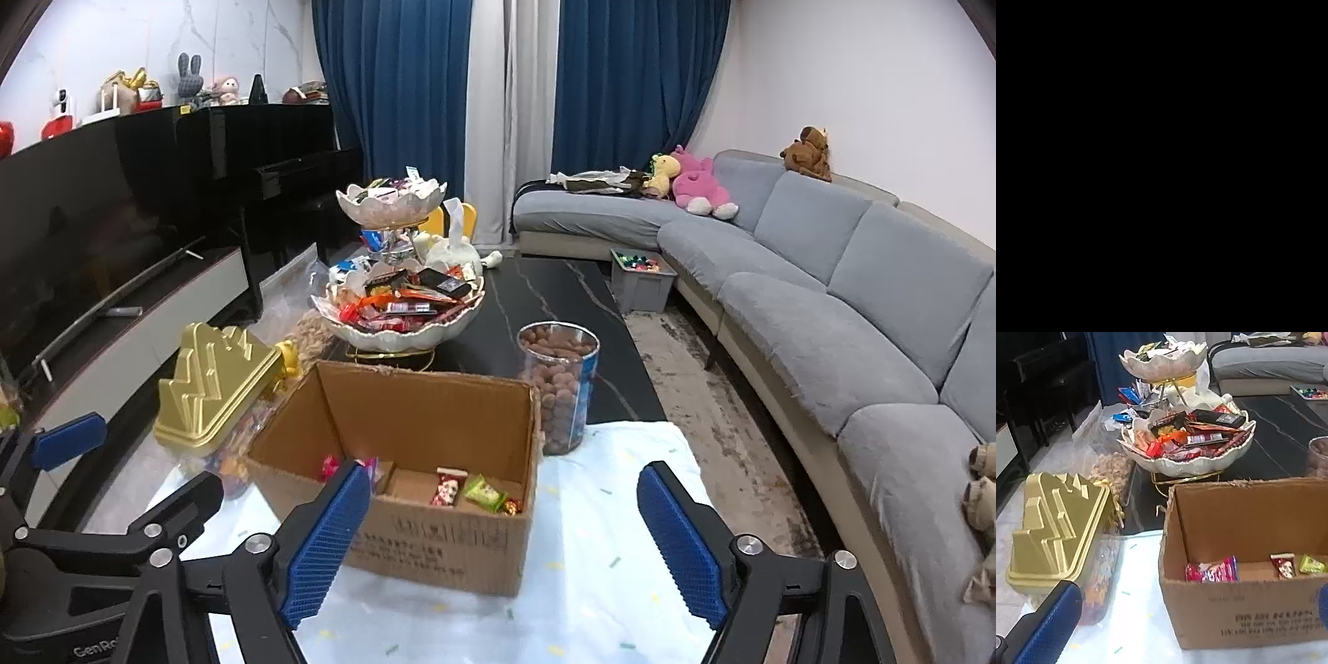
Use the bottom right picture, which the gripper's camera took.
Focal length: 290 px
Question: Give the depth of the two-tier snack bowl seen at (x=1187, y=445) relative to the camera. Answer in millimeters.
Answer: I'd estimate 534 mm.

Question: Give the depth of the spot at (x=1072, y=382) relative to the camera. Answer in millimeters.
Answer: I'd estimate 1932 mm.

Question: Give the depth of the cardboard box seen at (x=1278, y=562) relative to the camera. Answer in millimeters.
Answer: I'd estimate 384 mm.

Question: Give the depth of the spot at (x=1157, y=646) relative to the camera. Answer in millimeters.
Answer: I'd estimate 339 mm.

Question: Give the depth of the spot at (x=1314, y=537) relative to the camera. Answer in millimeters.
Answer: I'd estimate 369 mm.

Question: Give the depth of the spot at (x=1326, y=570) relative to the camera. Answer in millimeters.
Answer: I'd estimate 365 mm.

